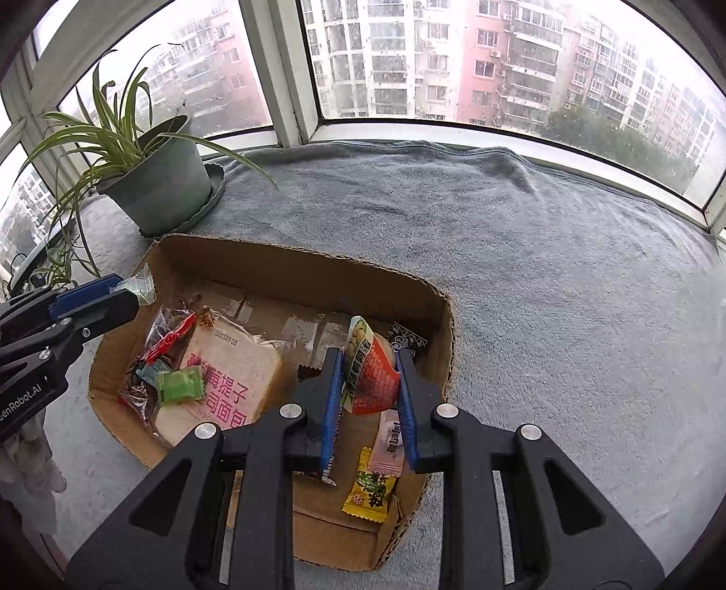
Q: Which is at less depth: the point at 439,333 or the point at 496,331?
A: the point at 439,333
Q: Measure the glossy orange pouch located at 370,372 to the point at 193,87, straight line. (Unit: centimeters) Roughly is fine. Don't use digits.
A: fifty centimetres
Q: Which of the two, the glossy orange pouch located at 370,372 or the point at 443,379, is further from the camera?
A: the point at 443,379
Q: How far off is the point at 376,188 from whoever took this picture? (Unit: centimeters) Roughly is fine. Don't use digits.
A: thirty centimetres
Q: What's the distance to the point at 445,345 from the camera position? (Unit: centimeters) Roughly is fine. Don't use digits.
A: fifteen centimetres
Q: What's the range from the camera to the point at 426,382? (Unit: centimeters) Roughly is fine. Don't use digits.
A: nine centimetres
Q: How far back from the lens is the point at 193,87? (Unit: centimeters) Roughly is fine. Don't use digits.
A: thirty-one centimetres
